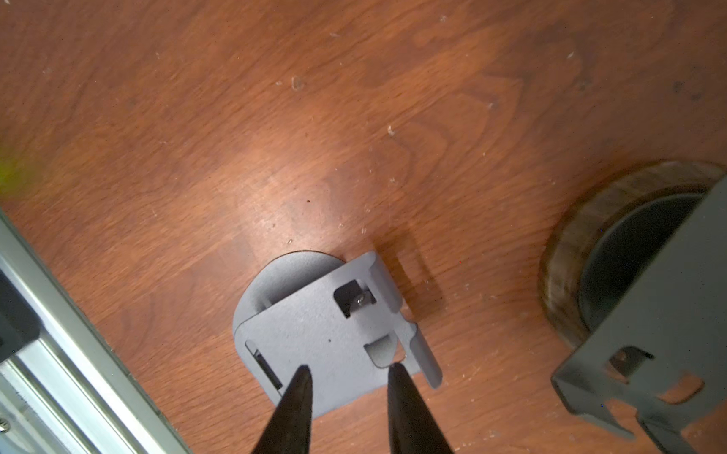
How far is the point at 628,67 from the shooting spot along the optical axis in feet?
0.38

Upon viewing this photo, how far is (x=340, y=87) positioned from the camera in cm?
12.1

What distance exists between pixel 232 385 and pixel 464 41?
202 millimetres

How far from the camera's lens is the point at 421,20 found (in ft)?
0.37

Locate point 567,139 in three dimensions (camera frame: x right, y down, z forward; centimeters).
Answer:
(8.6, -3.5, 12.4)

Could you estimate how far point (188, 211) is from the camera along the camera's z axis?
5.44 inches

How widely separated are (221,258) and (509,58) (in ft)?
0.51

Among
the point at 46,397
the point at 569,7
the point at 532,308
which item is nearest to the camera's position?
the point at 569,7

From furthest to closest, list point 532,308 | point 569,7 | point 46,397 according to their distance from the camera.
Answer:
point 46,397 > point 532,308 > point 569,7

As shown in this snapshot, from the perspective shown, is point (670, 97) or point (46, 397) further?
point (46, 397)

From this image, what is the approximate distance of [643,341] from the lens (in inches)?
4.60

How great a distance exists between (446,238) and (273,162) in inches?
3.47

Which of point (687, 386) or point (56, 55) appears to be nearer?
point (56, 55)

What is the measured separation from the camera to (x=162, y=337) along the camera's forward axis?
0.16 m

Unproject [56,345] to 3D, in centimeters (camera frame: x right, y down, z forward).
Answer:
(-18.1, 6.5, 16.1)

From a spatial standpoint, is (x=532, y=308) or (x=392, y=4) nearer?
(x=392, y=4)

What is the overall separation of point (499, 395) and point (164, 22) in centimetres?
23.5

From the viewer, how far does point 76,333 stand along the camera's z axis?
0.16 meters

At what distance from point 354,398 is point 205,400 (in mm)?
96

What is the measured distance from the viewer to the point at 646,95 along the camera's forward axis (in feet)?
0.39

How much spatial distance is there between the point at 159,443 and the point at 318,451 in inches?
4.00

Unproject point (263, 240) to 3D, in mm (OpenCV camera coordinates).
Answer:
(-50, 6, 141)

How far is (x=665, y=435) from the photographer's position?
12.9 cm
